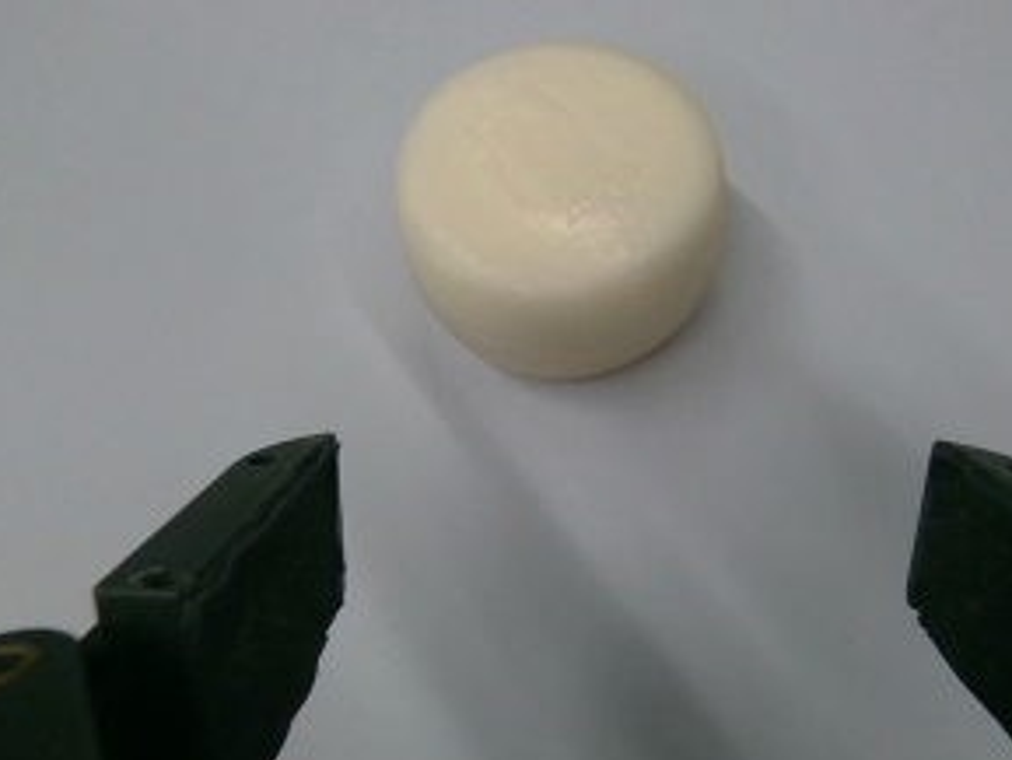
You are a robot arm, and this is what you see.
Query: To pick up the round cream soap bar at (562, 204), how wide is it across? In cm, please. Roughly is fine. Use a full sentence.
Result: To fit around the round cream soap bar at (562, 204), the fingers should spread 6 cm.
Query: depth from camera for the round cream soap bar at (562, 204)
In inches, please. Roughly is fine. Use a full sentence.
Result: The distance between the lens and the round cream soap bar at (562, 204) is 6 in.
